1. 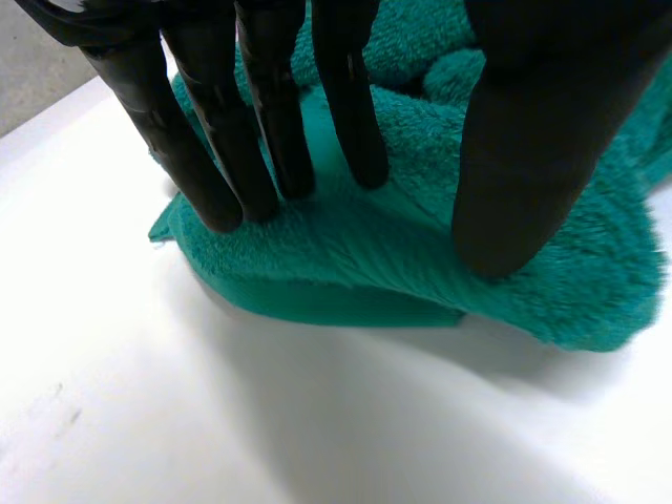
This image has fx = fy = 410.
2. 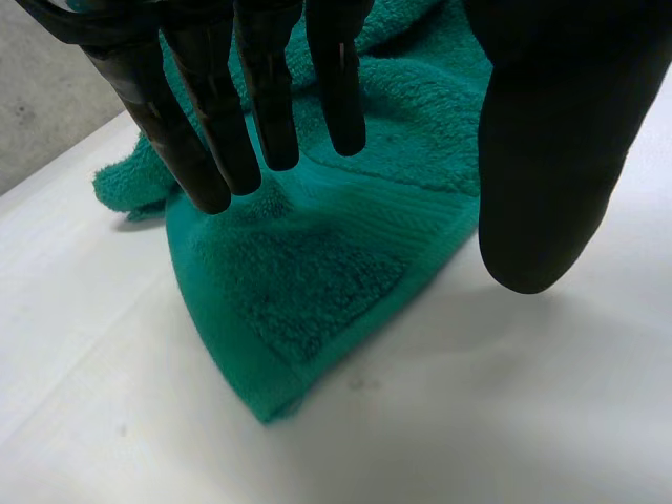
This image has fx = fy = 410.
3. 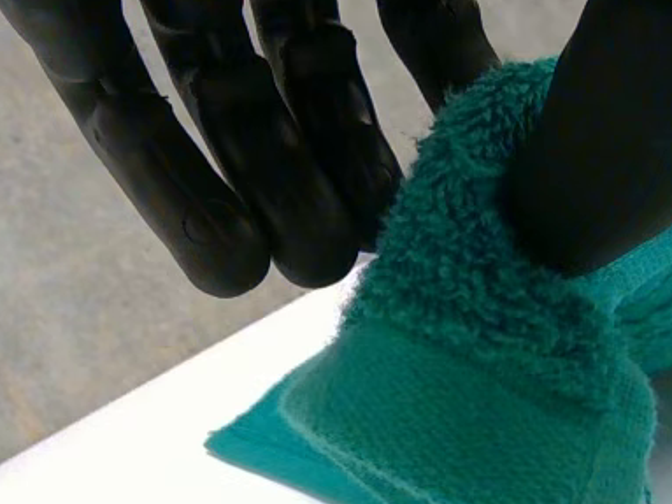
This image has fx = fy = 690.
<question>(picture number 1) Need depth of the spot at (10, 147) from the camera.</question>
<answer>~52.1 centimeters</answer>
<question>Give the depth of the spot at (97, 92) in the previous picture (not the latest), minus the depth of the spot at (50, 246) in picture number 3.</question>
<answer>11.2 centimeters</answer>
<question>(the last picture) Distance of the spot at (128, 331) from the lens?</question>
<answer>~60.2 centimeters</answer>
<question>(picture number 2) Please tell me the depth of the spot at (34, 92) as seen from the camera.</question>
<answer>~62.1 centimeters</answer>
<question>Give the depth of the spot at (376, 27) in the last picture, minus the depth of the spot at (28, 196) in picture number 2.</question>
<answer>12.4 centimeters</answer>
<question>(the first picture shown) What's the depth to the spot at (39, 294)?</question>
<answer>~27.8 centimeters</answer>
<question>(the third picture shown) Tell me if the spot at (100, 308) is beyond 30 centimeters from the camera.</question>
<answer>yes</answer>
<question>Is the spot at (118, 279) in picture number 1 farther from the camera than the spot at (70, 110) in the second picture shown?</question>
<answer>no</answer>
